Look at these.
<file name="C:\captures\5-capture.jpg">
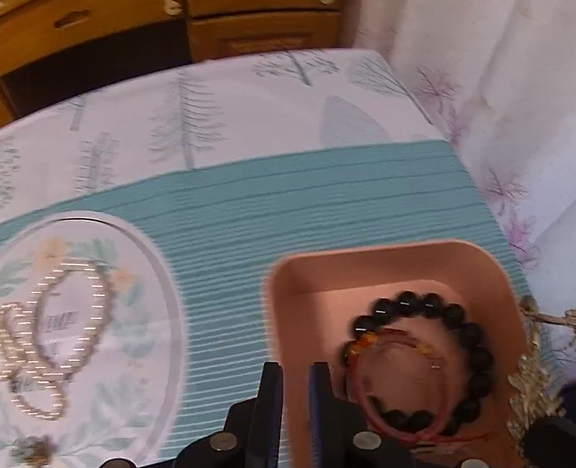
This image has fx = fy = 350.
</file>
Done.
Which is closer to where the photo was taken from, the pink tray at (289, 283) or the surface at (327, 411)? the surface at (327, 411)
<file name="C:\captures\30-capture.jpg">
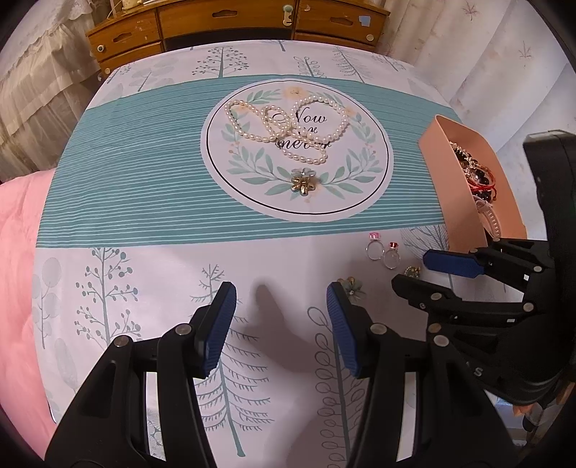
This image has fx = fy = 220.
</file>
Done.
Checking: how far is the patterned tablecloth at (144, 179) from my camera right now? 0.182 metres
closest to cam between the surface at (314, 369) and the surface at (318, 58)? the surface at (314, 369)
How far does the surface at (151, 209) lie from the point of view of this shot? 0.172 metres
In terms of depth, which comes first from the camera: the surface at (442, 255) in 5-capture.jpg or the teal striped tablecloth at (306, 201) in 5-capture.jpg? the surface at (442, 255) in 5-capture.jpg
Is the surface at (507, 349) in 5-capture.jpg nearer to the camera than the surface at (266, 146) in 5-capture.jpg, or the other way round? the surface at (507, 349) in 5-capture.jpg
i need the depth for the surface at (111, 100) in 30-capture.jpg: 0.229 metres
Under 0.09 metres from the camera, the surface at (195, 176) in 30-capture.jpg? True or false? false
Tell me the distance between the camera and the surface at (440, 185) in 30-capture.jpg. 0.198 metres
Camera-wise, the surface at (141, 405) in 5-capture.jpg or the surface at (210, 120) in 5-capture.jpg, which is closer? the surface at (141, 405) in 5-capture.jpg
